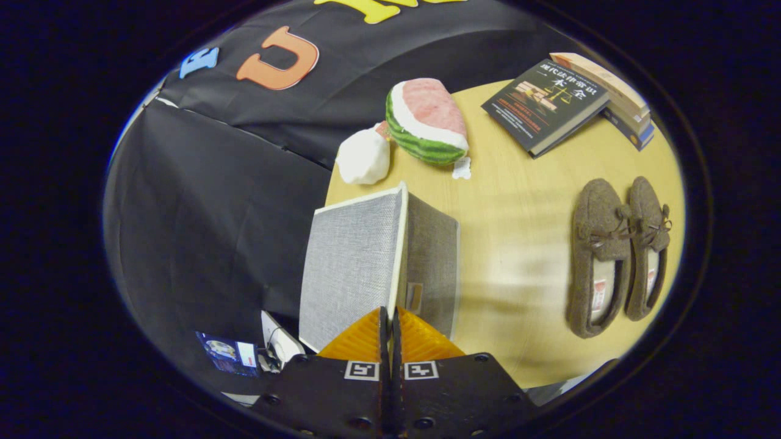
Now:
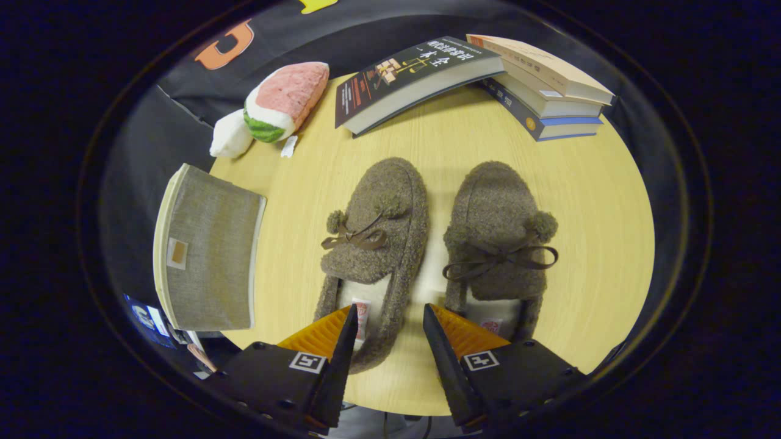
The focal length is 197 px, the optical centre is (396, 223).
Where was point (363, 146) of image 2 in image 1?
[548, 165]
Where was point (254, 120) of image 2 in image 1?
[426, 140]
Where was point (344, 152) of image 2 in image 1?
[532, 172]
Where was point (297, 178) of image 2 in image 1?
[496, 199]
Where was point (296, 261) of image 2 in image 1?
[523, 276]
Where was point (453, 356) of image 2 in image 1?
on the gripper
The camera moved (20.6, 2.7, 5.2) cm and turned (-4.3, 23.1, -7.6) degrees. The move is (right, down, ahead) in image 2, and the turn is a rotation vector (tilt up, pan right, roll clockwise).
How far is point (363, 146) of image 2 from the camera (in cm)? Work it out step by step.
Match in image 1: (548, 165)
Lens distortion: too large to triangulate
Depth ≈ 26.9 cm
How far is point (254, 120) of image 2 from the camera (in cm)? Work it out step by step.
Match in image 1: (426, 140)
Lens distortion: too large to triangulate
Depth ≈ 23.7 cm
